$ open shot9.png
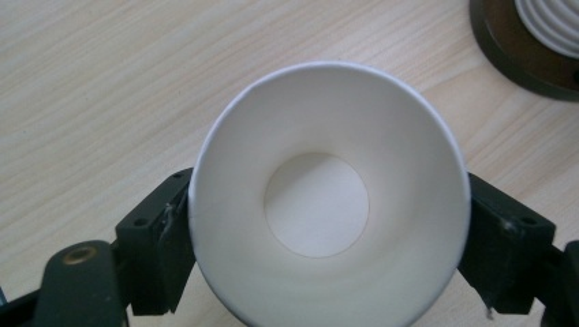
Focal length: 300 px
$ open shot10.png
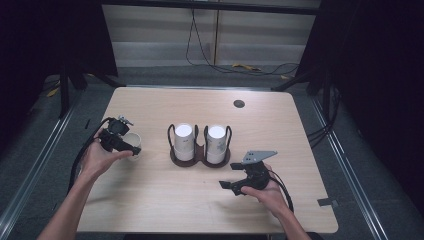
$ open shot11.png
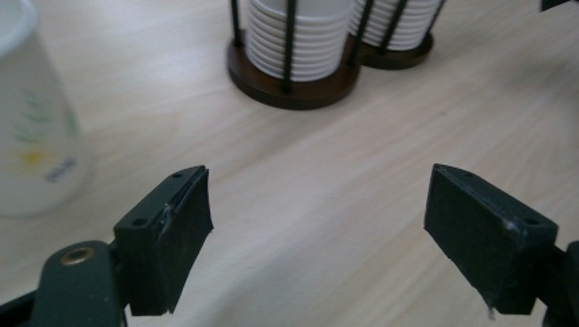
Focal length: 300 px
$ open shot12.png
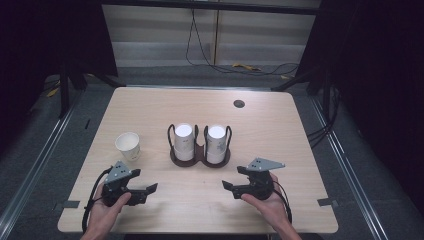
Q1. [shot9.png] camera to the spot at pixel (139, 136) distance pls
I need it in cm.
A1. 16 centimeters

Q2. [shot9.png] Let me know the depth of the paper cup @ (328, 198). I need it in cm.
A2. 15 centimeters

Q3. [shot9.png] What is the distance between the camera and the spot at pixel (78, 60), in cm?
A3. 17 centimeters

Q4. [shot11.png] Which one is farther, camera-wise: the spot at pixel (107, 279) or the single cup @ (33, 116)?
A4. the single cup @ (33, 116)

